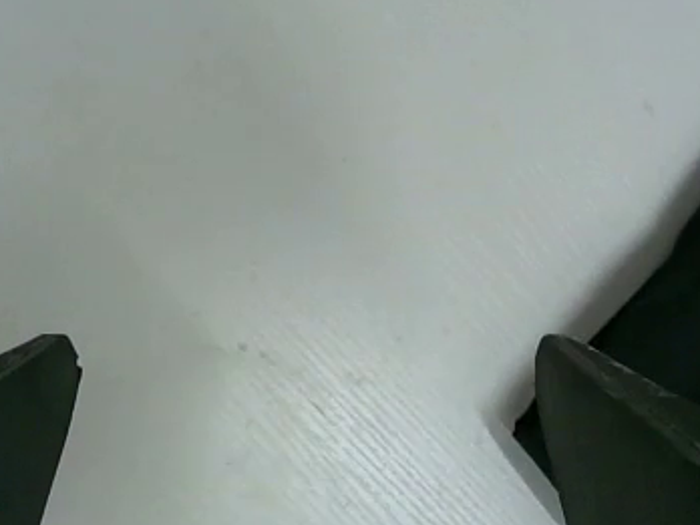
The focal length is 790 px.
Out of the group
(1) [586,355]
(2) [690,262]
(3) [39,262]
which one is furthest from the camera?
(2) [690,262]

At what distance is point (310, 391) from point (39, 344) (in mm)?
121

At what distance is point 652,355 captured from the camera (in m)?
0.278

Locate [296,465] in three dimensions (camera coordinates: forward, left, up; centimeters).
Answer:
(24.3, 1.7, -6.3)

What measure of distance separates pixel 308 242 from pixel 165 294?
48 millimetres

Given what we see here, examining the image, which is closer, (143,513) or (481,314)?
(143,513)

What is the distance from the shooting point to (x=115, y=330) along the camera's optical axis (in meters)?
0.227

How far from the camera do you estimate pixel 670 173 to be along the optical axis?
310mm

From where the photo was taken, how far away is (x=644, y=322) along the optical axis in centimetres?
28.0

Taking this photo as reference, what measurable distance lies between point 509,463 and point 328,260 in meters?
0.094

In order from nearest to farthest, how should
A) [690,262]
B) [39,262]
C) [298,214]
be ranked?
[39,262] < [298,214] < [690,262]

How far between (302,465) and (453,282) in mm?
80

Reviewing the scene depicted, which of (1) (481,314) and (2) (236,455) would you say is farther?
(1) (481,314)

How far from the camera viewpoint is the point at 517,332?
0.277 m

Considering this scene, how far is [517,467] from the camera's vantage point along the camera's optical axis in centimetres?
27.1

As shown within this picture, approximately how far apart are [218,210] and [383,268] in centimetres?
5.8

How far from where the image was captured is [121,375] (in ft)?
0.743

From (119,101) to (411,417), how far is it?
0.135 m

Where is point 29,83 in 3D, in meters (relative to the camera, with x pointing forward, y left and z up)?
(0.227, 0.093, 0.052)

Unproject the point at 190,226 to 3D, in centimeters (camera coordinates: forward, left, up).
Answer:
(23.9, 4.9, 1.1)

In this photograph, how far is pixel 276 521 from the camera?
238mm

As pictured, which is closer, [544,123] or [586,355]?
[586,355]

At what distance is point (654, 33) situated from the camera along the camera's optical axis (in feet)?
1.037
